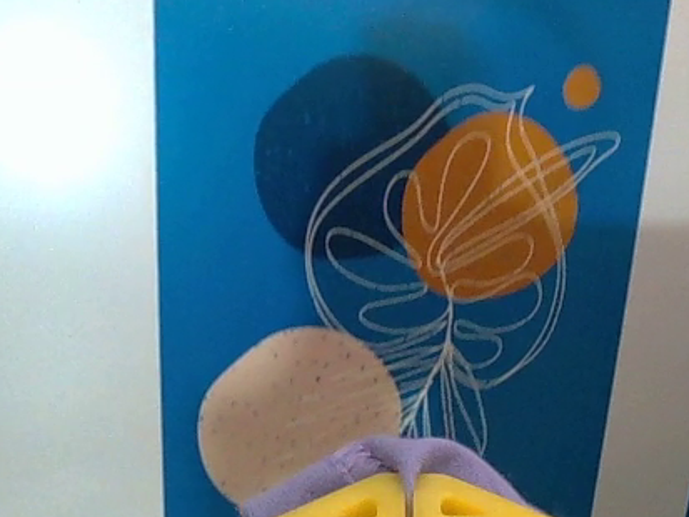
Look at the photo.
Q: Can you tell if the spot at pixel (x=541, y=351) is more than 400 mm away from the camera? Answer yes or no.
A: Yes.
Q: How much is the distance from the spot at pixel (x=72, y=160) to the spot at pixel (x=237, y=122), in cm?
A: I get 11.5 cm.
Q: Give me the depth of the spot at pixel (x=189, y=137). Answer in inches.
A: 18.9 in from the camera.
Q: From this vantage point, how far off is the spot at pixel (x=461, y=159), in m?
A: Looks like 0.529 m.
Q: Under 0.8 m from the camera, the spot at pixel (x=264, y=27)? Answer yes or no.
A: Yes.
